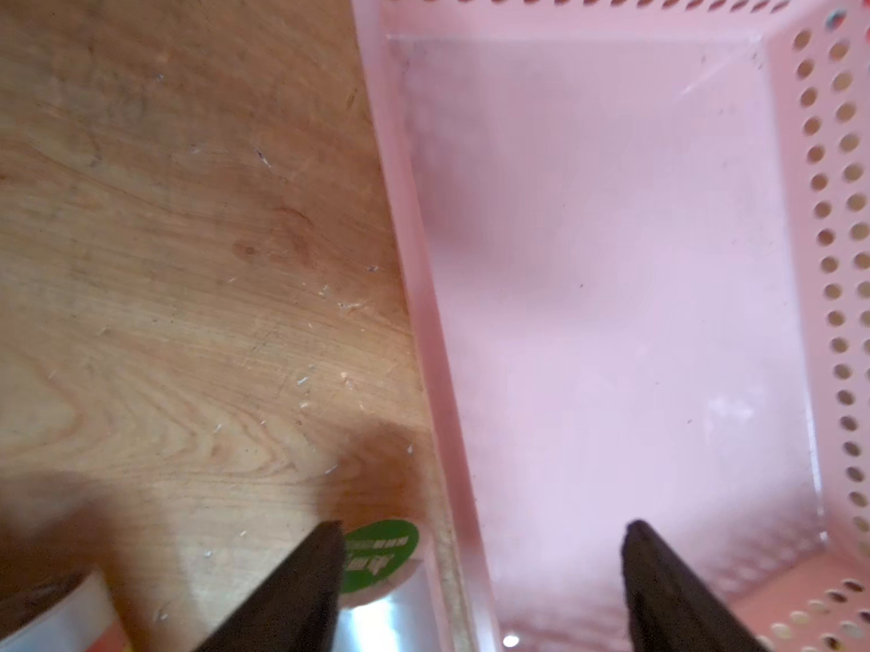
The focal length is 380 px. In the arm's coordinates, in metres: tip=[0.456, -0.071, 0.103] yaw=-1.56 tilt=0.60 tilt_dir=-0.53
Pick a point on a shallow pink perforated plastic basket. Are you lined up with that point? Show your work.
Shallow pink perforated plastic basket: pixel (694, 186)
Going straight down, the gripper lands at: (417, 449)
Gap right in the image ≈ 0.157 m
Gap up in the image ≈ 0.126 m
Image right, in the arm's axes = (cos(yaw), sin(yaw)) = (cos(-1.56), sin(-1.56)) = (0.011, -1.000)
Image up, in the arm's axes = (-sin(yaw), cos(yaw)) = (1.000, 0.011)
Move = gap right · image right + gap up · image up = 0.157 · (0.011, -1.000) + 0.126 · (1.000, 0.011) = (0.128, -0.156) m
Goal = tip + move = (0.456, -0.071) + (0.128, -0.156) = (0.584, -0.227) m
Distance to move = √(0.128² + (-0.156)²) = 0.202 m
Lined up (within 0.02 m)? 0.202 ≥ 0.02, so no
